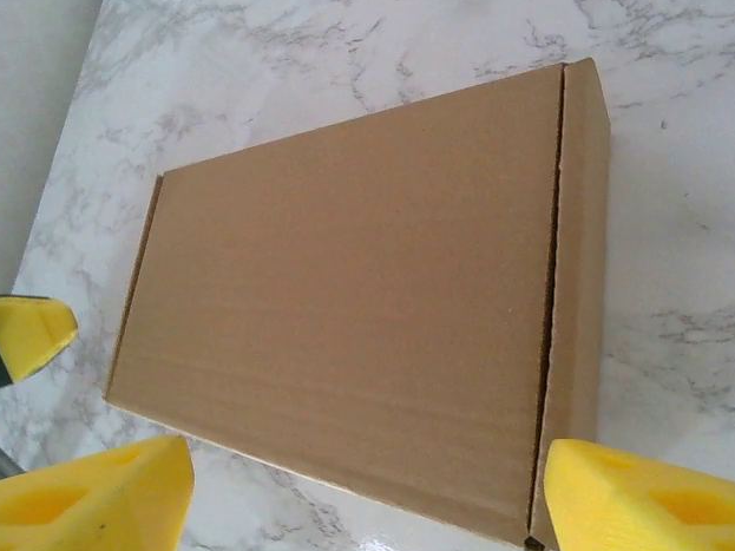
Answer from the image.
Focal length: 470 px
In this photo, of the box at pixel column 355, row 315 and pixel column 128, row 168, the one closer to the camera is the box at pixel column 355, row 315.
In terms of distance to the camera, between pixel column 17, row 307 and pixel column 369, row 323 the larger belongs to pixel column 17, row 307.
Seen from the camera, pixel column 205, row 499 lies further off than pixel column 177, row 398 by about 0.044 meters.
